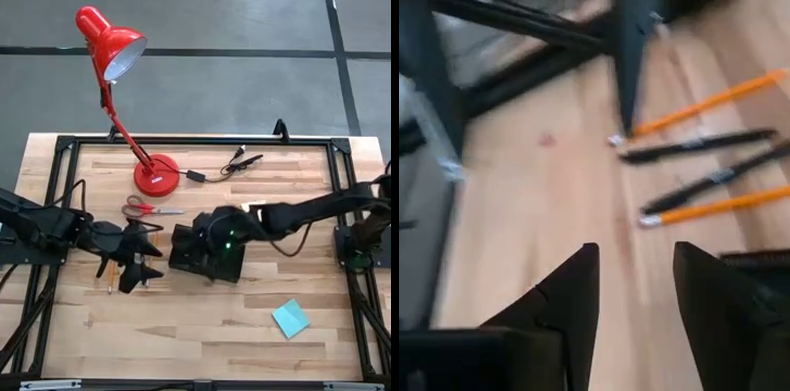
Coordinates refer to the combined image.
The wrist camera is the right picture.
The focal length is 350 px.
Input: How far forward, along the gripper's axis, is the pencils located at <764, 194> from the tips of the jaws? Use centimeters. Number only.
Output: 15.8
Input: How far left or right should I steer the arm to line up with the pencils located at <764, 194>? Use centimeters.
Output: 10.9 to the right
